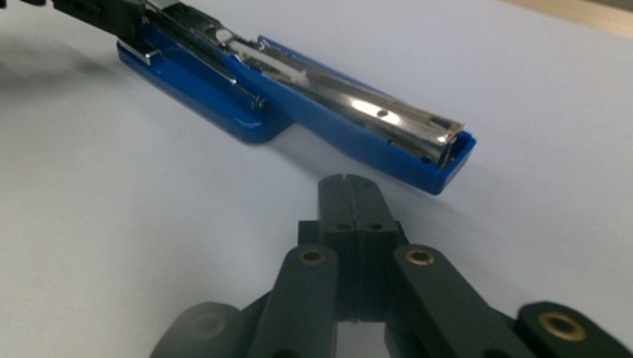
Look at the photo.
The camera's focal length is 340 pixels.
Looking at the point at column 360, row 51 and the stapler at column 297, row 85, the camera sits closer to the stapler at column 297, row 85.
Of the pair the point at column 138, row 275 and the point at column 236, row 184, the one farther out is the point at column 236, row 184.
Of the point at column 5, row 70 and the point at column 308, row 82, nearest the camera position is the point at column 308, row 82.
